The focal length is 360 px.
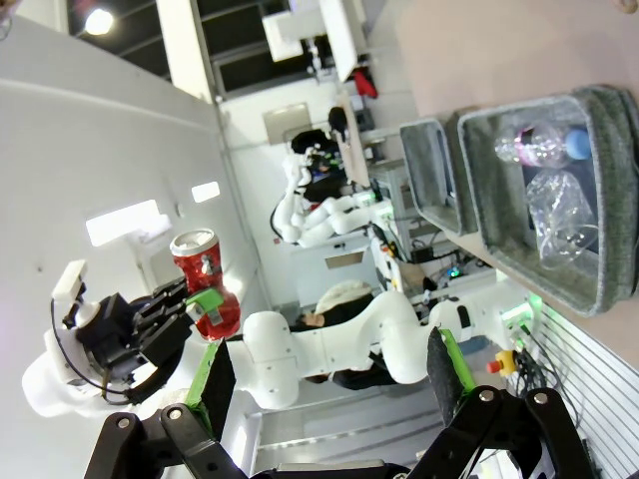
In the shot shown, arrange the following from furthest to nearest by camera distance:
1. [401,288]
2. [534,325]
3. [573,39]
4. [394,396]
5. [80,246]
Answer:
1. [394,396]
2. [401,288]
3. [80,246]
4. [534,325]
5. [573,39]

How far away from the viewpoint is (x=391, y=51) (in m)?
3.153

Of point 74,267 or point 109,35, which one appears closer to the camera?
point 74,267

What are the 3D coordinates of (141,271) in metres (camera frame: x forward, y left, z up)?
(2.547, 1.329, -0.178)

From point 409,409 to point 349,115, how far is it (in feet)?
9.783

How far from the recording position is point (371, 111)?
4806 millimetres

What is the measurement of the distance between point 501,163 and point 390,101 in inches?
141.08

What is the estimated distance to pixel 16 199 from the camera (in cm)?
142.6

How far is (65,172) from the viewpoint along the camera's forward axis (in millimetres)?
1886

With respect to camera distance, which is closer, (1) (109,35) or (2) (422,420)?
(2) (422,420)

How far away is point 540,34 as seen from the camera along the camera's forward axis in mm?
331

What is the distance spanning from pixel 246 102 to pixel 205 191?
190.1cm

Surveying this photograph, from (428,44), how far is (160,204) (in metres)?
2.994

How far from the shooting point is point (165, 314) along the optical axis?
0.384m

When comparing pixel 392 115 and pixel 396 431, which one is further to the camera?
pixel 392 115

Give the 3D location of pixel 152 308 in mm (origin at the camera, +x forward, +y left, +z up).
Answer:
(406, 198, -73)

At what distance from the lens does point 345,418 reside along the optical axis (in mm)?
3583

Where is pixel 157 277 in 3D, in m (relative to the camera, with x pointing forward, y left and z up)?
(2.762, 1.292, -0.238)

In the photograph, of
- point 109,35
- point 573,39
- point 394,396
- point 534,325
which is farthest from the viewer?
point 109,35

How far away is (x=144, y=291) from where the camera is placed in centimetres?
251.2

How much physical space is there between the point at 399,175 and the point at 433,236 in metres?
0.528

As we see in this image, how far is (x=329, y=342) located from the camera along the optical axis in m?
0.841

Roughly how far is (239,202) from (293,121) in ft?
5.068
